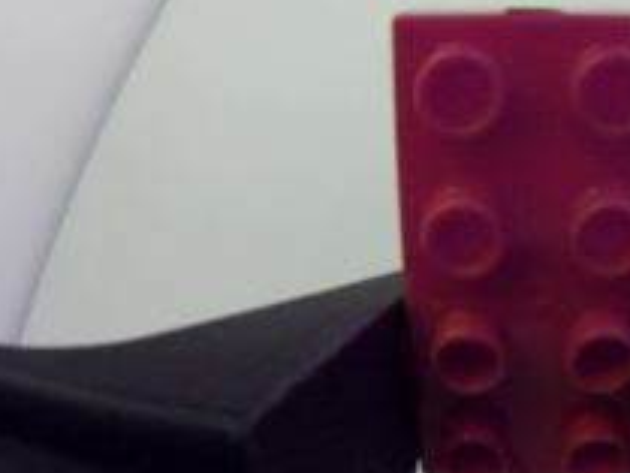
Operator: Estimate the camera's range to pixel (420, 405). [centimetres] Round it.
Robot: ~9 centimetres
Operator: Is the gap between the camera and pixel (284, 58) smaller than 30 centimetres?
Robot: no
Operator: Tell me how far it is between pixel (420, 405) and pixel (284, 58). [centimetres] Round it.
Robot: ~41 centimetres
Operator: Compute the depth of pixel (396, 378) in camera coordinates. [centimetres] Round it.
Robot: ~8 centimetres
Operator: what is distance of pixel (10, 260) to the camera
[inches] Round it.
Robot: ~25 inches
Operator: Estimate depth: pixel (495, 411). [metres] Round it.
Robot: ~0.09 metres
